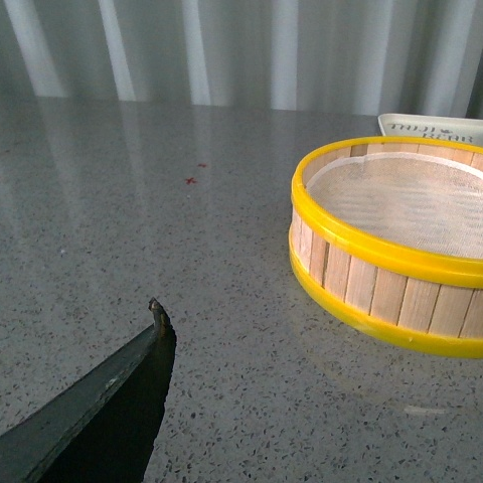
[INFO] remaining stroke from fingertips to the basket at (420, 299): 4.0 inches.
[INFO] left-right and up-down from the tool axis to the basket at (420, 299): Right 2.2 inches, then down 2.6 inches.
